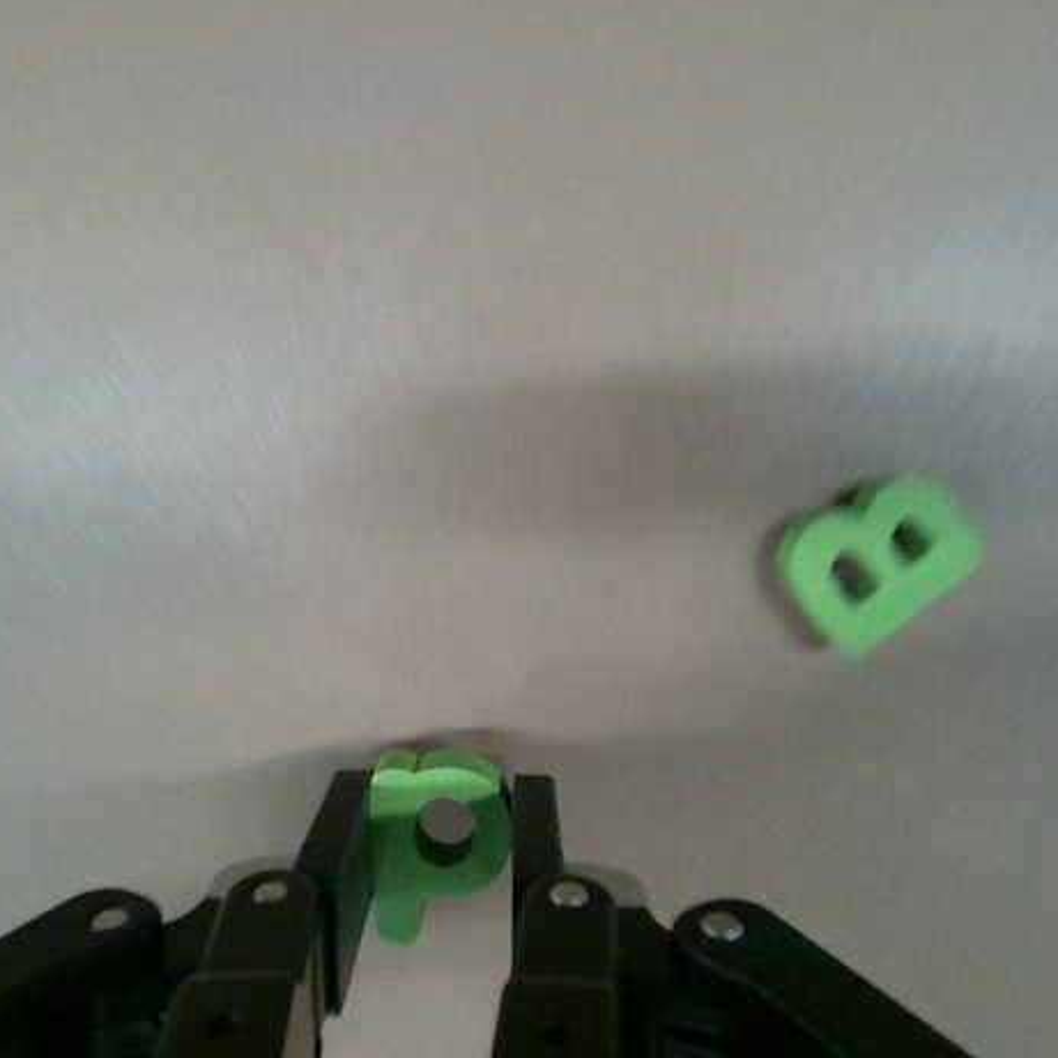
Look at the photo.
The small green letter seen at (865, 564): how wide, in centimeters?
3.3 cm.
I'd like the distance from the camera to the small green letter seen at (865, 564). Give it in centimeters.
16.1 cm.
